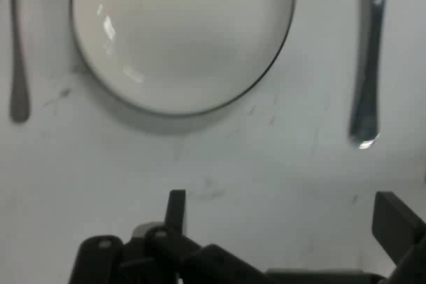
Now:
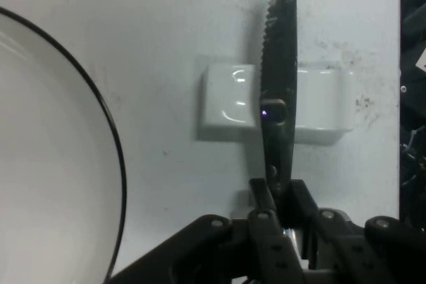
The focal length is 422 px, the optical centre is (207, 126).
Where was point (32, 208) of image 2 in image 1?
[224, 20]
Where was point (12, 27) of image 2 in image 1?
out of view
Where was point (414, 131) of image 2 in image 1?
out of view
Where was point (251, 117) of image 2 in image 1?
out of view
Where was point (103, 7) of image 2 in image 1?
out of view
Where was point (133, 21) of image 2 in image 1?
out of view
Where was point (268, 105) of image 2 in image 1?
out of view
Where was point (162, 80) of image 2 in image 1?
out of view
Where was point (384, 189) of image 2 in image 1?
out of view
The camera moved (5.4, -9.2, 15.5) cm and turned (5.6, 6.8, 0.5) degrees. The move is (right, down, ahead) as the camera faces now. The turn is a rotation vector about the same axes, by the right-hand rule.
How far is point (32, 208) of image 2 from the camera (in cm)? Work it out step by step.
In image 1: (224, 20)
Lens distortion: small
Corrected for the turn = (224, 20) rotated by (-5.6, -6.8, -0.5) degrees = (173, 63)
Shift in y = 63 − 208 = -145 px
Pixels from centre = 63 − 126 = -63 px
Depth = (focal length × move down − pixels from centre × move ahead) / shift = (422 × (-9.2) − (-63) × 15.5) / (-145) = (-3882.4 − (-976.5)) / (-145) = -2905.9 / (-145) = 20.0 cm
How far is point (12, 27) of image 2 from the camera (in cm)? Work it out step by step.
In image 1: out of view, so can't triangulate
Estimated depth ≈ 20.7 cm
